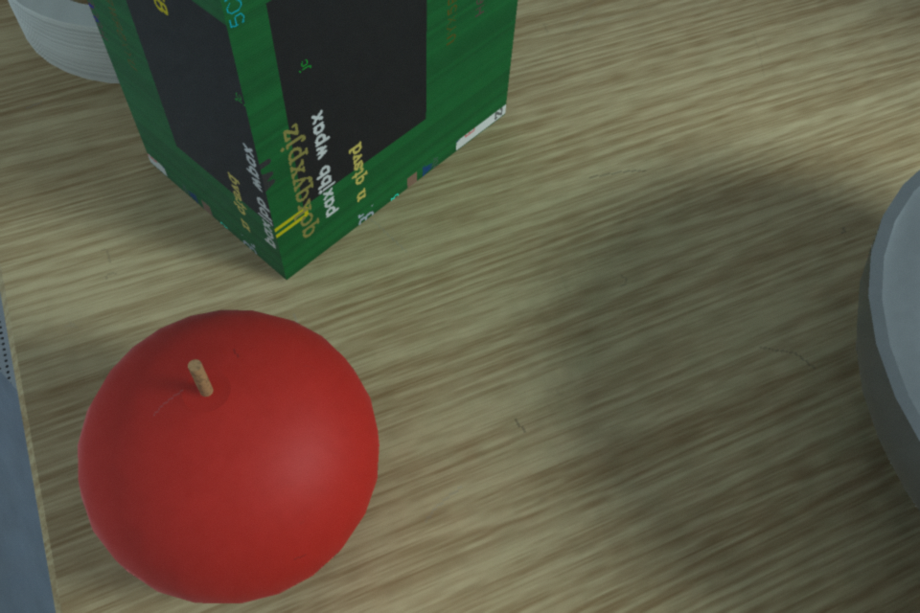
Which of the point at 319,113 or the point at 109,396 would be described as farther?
the point at 319,113

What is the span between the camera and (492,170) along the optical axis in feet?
0.901

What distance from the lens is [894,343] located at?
22.5cm

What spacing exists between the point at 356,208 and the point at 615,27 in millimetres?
137

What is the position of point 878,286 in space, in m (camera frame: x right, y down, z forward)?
(0.096, -0.004, 0.190)

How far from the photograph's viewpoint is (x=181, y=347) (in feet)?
0.551

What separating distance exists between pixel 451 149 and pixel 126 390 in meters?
0.145

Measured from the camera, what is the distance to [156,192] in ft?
0.866

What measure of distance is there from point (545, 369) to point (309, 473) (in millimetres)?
91

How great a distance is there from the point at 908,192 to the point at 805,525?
3.44 inches

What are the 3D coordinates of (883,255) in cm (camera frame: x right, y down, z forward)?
(9.9, -1.2, 19.5)

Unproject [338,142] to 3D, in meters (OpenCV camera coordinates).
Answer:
(-0.033, -0.044, 0.224)

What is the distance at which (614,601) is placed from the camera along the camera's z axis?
20.0 cm

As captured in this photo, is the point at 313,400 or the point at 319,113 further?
the point at 319,113

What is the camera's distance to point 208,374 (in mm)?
163

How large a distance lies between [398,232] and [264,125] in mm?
70

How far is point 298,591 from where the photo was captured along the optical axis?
0.649 ft

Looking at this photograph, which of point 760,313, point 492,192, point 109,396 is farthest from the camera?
point 492,192

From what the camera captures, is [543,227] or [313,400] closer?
[313,400]

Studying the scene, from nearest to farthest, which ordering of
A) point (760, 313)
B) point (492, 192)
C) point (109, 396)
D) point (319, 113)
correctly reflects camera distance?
point (109, 396) < point (319, 113) < point (760, 313) < point (492, 192)

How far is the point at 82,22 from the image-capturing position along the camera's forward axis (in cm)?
27.1

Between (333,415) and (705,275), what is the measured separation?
0.448 ft

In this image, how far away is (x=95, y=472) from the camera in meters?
0.161
